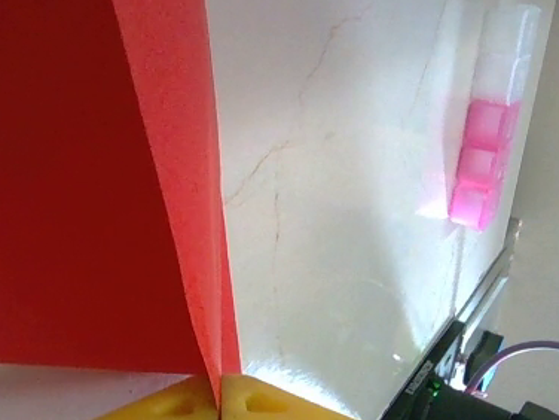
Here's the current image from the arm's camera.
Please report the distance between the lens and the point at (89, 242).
About 8.1 centimetres
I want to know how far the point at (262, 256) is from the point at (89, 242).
About 13.3 centimetres
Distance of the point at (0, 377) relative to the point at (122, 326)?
About 5.4 centimetres
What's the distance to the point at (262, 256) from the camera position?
About 21.2 centimetres
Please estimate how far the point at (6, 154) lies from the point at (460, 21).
About 30.6 centimetres
